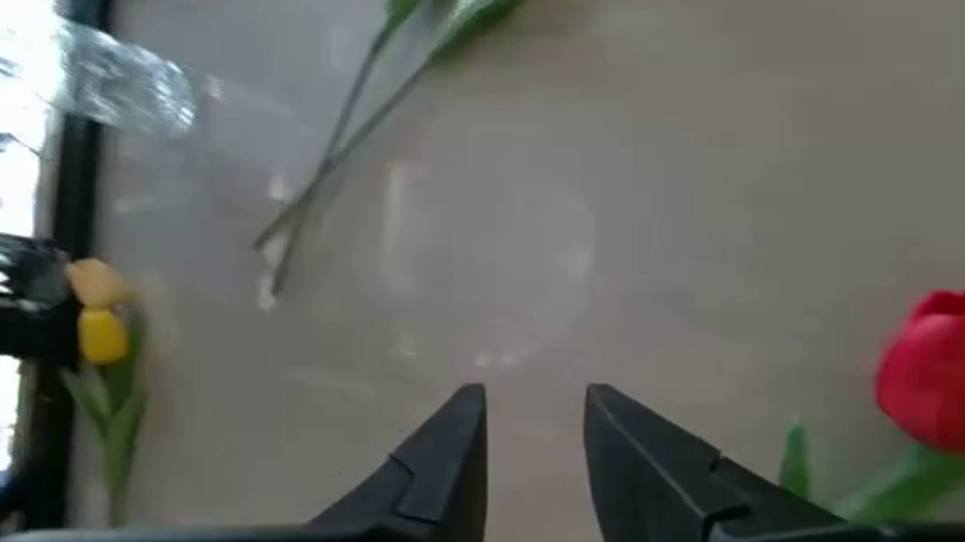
Input: Give the straight-line distance between the red tulip located at (957, 372) and the tool tip.
Output: 13.3 centimeters.
